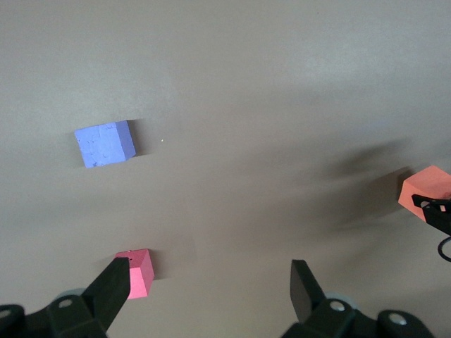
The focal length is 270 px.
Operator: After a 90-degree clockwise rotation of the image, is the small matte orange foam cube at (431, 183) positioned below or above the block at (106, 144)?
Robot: below
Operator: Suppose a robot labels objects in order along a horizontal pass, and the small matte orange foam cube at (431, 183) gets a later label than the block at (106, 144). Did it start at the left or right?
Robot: left
